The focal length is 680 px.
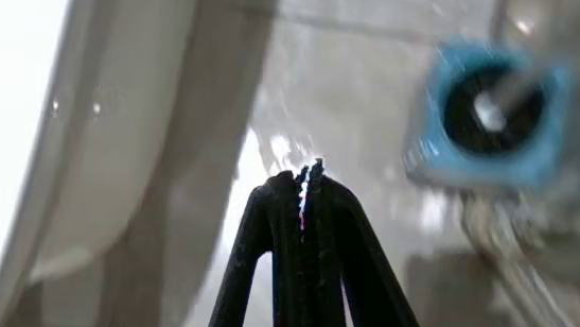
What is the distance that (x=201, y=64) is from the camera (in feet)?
2.48

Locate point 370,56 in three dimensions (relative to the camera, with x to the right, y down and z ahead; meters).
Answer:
(0.083, -0.111, 0.747)

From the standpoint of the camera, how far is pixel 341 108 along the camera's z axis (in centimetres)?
74.5

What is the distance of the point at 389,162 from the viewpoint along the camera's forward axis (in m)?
0.74

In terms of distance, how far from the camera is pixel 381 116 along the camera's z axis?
0.74 meters

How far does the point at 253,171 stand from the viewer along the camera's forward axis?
2.418ft

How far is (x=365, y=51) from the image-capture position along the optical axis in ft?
2.46

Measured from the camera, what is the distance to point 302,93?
2.454 ft

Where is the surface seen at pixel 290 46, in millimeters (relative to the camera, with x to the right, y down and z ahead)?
(-2, -124, 754)

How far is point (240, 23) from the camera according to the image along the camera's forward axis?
0.76m

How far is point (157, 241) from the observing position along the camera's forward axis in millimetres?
750
